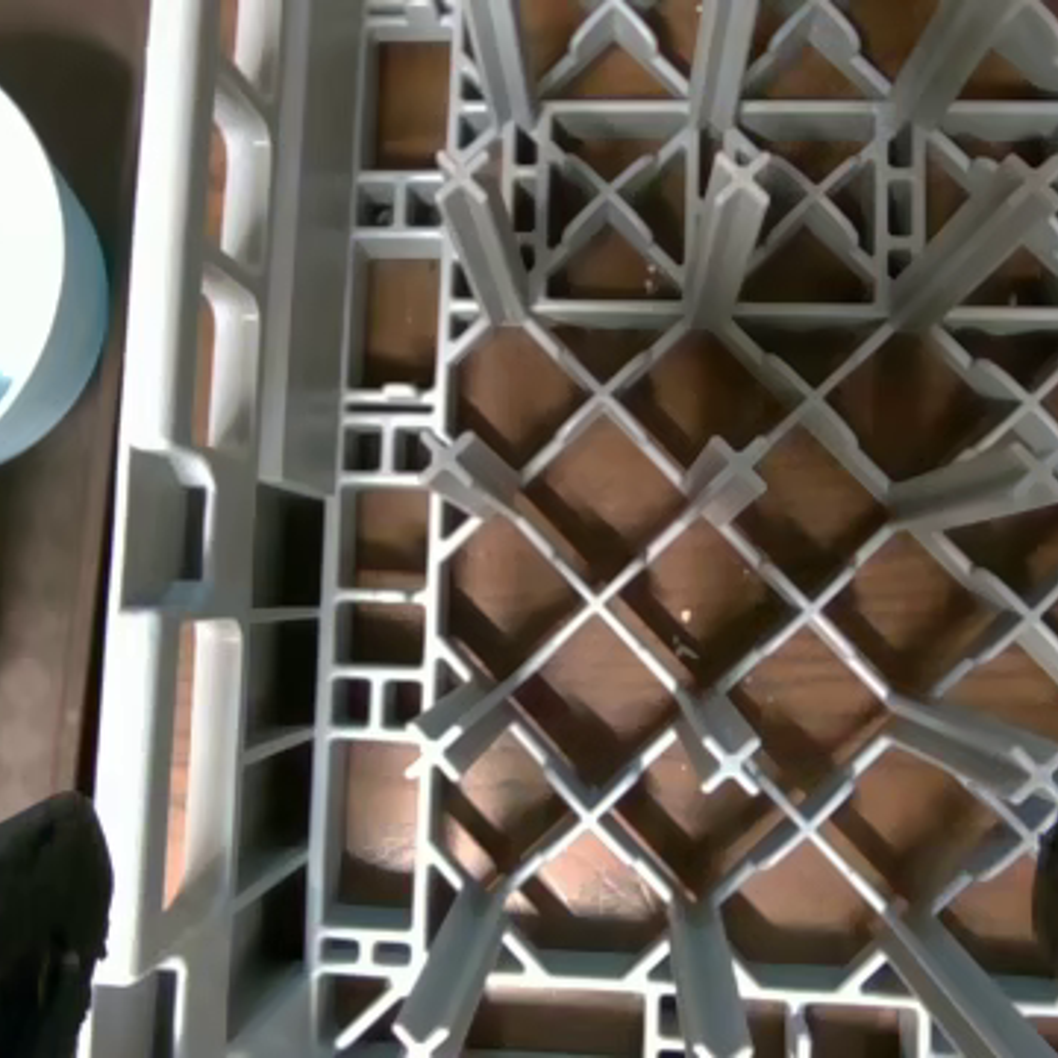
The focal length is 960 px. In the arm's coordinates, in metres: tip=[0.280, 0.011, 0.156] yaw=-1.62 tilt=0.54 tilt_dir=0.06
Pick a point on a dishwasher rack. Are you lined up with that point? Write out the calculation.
Dishwasher rack: at (230, 442)
Going straight down, the gripper lands at: (601, 717)
Gap right in the image ≈ -0.078 m
Gap up in the image ≈ 0.064 m
Image right, in the arm's axes = (cos(yaw), sin(yaw)) = (cos(-1.62), sin(-1.62)) = (-0.049, -0.999)
Image up, in the arm's axes = (-sin(yaw), cos(yaw)) = (0.999, -0.049)
Move = gap right × image right + gap up × image up = -0.078 × (-0.049, -0.999) + 0.064 × (0.999, -0.049) = (0.068, 0.075) m
Goal = tip + move = (0.280, 0.011) + (0.068, 0.075) = (0.348, 0.086) m
Length of the move = √(0.068² + 0.075²) = 0.101 m
Lined up (within 0.02 m)? 0.101 ≥ 0.02, so no
